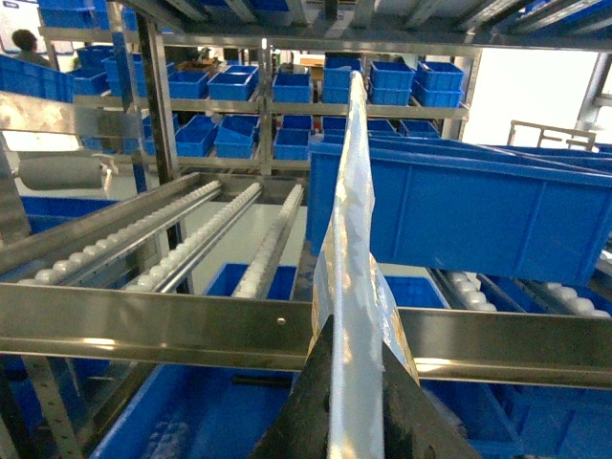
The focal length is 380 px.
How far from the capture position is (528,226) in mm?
564

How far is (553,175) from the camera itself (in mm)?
526

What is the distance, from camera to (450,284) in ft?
2.02

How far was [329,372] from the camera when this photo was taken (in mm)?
75

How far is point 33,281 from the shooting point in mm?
553

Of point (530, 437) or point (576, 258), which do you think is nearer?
point (576, 258)

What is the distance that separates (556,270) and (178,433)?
0.90 m

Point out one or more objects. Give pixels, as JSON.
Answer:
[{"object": "flower gift bag", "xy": [349, 210]}]

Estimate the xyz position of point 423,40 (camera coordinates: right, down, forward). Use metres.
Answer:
(0.314, -0.558, 1.082)

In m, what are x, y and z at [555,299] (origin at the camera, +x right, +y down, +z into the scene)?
(0.371, 0.096, 0.584)

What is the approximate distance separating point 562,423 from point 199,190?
43.50 inches

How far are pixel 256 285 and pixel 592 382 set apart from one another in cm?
47.3

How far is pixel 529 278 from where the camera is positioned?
1.974ft

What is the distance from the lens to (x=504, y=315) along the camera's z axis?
48.3 cm

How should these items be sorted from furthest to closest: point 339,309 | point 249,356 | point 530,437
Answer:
point 530,437 → point 249,356 → point 339,309

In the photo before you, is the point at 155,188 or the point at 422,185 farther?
the point at 155,188

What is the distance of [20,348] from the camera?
0.48 meters

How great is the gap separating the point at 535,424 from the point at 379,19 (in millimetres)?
1090
